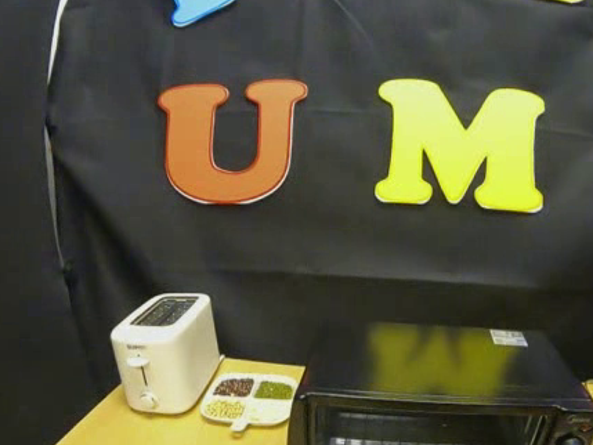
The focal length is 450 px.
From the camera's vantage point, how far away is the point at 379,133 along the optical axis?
807 mm

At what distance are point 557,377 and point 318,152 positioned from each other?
1.971 feet

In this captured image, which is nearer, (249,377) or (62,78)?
(249,377)

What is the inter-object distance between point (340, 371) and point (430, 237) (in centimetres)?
45.5

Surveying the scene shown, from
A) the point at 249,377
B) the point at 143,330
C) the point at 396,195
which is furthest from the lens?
the point at 396,195

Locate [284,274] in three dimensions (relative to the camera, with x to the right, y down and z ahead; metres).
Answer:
(-0.024, 0.110, 0.828)

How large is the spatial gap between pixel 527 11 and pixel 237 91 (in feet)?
2.03

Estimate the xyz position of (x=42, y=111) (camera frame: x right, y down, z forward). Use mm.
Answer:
(-518, -287, 777)

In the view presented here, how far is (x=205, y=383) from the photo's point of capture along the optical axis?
66.1 centimetres

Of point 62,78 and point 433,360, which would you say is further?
point 62,78

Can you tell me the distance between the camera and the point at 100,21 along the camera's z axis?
81.8cm

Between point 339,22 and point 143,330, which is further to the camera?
point 339,22

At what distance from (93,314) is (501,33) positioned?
42.51 inches

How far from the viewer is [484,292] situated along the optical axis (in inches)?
29.76

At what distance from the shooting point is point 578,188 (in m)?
0.73

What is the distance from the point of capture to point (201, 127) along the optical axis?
83.6cm

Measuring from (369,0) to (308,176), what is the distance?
0.43 meters

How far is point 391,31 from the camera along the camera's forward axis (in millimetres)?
789

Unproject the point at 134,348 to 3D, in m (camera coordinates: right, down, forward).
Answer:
(-0.230, 0.188, 0.564)

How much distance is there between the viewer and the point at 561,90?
74.2cm

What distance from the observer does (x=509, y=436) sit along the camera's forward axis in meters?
0.39

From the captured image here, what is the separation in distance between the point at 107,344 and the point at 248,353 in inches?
13.11

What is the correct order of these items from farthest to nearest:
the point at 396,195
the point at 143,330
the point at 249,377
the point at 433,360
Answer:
1. the point at 396,195
2. the point at 249,377
3. the point at 143,330
4. the point at 433,360
